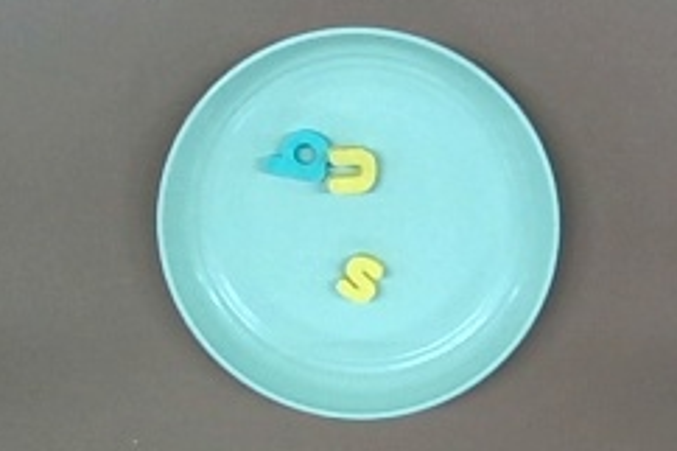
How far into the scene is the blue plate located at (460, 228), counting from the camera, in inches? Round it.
~22 inches
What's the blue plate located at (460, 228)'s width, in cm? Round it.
~20 centimeters
